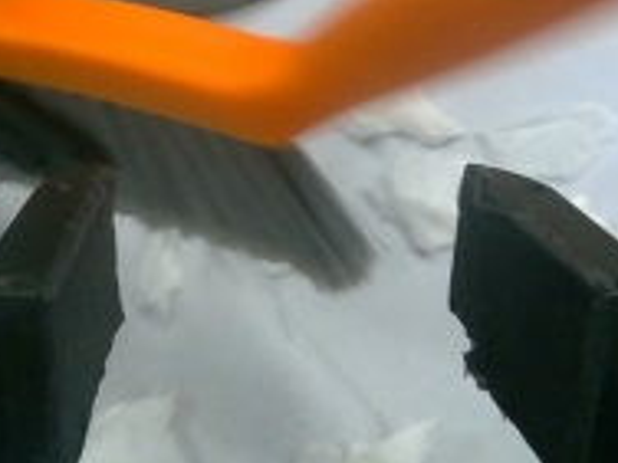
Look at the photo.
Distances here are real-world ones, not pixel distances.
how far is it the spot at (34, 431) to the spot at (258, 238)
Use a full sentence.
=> The 3D distance between the spot at (34, 431) and the spot at (258, 238) comes to 22.6 centimeters.
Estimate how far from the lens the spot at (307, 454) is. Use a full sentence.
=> Seen from the camera, the spot at (307, 454) lies at a depth of 24.3 centimeters.
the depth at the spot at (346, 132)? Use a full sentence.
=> Looking through the camera, the spot at (346, 132) is about 32.8 centimeters away.
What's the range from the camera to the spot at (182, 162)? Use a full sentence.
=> The camera is separated from the spot at (182, 162) by 32.3 centimeters.
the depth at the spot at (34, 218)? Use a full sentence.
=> In camera coordinates, the spot at (34, 218) has a depth of 8.3 centimeters.
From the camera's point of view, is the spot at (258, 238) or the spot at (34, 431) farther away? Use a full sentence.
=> When the spot at (34, 431) and the spot at (258, 238) are compared by camera distance, the farther is the spot at (258, 238).
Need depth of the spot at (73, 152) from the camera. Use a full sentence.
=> The spot at (73, 152) appears at a camera distance of 19.7 centimeters.
